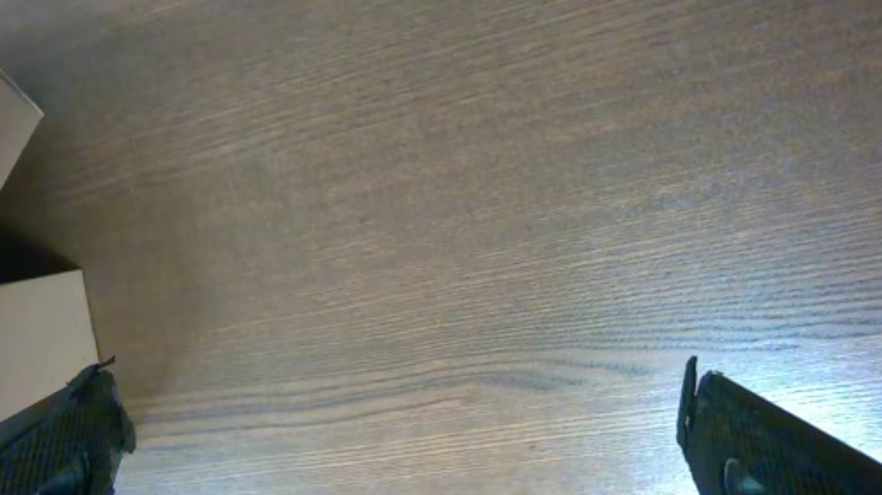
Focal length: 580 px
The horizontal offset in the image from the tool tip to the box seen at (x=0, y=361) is 22 centimeters left.
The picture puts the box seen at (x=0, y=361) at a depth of 31 centimeters.
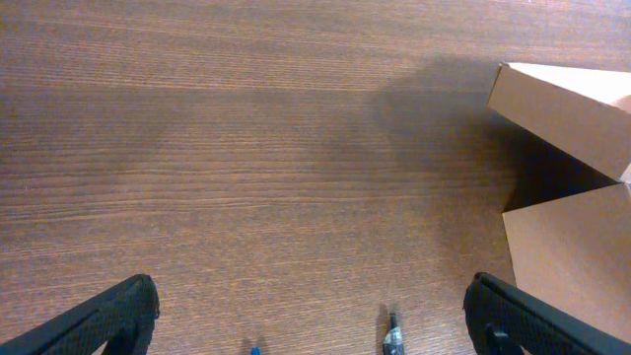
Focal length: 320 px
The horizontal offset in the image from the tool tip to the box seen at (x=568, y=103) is 17 centimeters right.
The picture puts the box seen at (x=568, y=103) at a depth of 21 centimeters.
